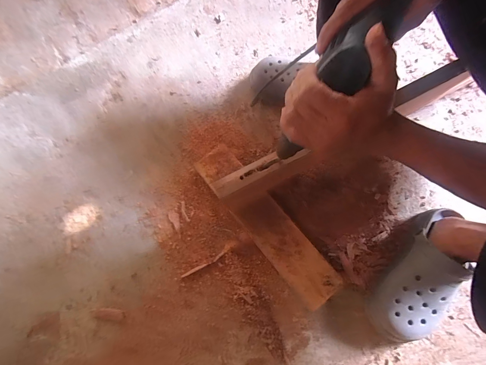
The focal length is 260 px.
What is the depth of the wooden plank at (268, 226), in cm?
52.2
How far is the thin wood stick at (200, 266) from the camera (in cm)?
51.1
